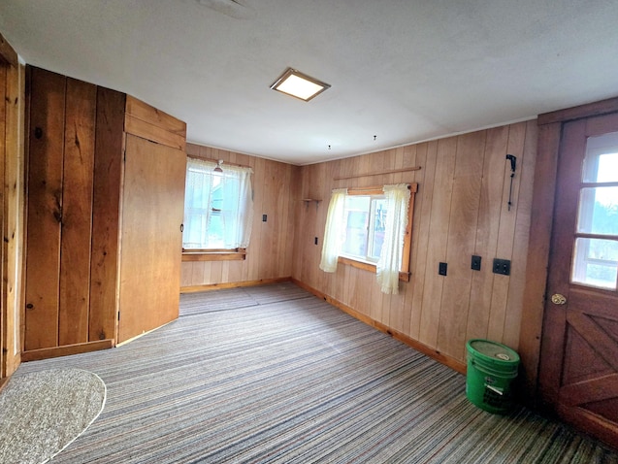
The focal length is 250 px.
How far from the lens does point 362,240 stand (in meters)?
3.59

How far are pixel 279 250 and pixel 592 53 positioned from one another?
4234 millimetres

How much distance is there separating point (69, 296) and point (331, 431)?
232cm

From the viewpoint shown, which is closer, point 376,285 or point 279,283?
point 376,285

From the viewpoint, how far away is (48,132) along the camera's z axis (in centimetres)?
198

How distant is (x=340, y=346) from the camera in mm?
2704

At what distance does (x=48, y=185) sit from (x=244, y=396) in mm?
2228

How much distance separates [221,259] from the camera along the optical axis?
13.8ft

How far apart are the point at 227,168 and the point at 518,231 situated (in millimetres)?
3728

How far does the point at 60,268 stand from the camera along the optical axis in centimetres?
208

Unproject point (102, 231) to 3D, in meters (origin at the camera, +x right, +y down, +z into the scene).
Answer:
(-1.80, 0.00, 2.21)

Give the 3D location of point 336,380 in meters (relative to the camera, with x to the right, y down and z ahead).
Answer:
(0.23, 1.24, 2.13)

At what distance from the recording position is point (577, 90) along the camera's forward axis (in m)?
1.60

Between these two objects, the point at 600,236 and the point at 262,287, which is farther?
the point at 262,287

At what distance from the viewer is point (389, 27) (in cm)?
118

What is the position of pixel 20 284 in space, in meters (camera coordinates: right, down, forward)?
(-2.21, 0.41, 1.95)

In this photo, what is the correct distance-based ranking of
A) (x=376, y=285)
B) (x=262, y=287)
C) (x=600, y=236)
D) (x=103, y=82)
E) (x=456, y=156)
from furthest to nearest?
(x=262, y=287) > (x=376, y=285) > (x=456, y=156) > (x=103, y=82) > (x=600, y=236)

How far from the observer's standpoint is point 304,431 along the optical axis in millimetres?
1593

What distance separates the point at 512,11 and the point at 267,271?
433 cm

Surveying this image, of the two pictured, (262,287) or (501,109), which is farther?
(262,287)

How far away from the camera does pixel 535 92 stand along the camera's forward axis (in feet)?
5.44

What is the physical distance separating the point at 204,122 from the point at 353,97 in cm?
175

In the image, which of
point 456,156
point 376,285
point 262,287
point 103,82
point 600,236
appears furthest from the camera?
point 262,287
